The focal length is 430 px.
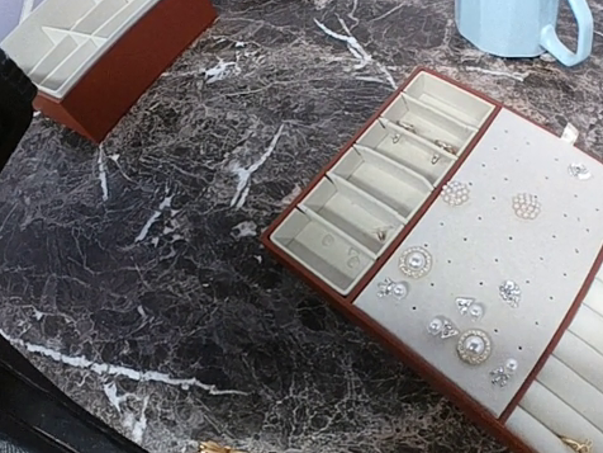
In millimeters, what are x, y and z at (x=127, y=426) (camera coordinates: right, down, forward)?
(-100, 116, 219)

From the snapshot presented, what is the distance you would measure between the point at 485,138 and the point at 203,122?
0.202 metres

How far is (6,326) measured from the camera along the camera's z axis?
0.274 meters

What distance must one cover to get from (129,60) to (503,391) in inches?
13.96

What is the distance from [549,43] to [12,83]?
317 millimetres

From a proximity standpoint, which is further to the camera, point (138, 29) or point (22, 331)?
point (138, 29)

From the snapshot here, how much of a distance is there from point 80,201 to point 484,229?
289 mm

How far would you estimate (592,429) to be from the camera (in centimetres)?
15.0

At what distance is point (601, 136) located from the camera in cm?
23.7

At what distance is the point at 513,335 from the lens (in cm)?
17.7

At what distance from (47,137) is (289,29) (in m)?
0.253

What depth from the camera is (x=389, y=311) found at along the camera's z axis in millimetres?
197

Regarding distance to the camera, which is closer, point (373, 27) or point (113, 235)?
point (113, 235)

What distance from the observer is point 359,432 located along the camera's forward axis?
19.4 cm

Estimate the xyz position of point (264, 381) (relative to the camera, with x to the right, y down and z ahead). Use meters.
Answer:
(-0.019, 0.081, 0.217)

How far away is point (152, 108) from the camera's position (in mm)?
344

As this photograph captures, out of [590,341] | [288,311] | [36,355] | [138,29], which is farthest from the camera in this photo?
[138,29]

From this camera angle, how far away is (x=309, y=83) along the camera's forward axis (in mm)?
312

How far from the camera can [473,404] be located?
16.8cm

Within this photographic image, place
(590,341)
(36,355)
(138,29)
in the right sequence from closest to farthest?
(590,341)
(36,355)
(138,29)

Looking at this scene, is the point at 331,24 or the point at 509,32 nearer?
the point at 509,32

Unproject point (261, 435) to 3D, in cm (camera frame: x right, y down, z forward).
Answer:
(-1.9, 10.6, 20.3)

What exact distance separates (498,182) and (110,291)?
0.246m
